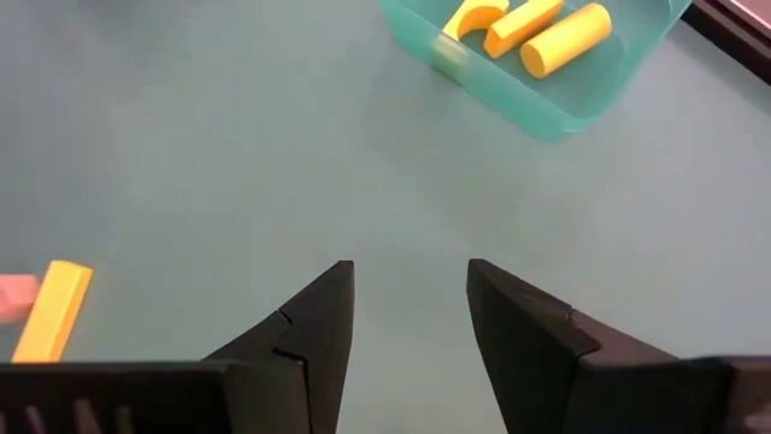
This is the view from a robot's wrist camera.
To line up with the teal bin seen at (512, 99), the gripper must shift right.
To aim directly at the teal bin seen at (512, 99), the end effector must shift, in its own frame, up.
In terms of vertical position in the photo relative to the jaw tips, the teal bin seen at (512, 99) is further up.
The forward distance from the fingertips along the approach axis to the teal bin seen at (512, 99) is 0.209 m.
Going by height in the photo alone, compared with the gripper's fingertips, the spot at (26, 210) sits higher.
